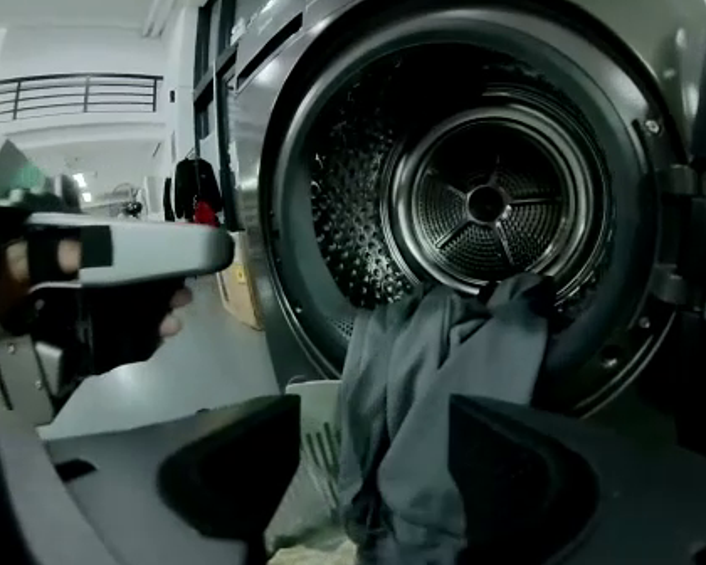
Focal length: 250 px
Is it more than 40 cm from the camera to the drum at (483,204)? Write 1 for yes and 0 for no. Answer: 1
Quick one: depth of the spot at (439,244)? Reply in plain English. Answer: The camera is separated from the spot at (439,244) by 68.7 cm.
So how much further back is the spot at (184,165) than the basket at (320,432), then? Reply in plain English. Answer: Along the optical axis, the spot at (184,165) is offset behind the basket at (320,432) by 218.1 cm.
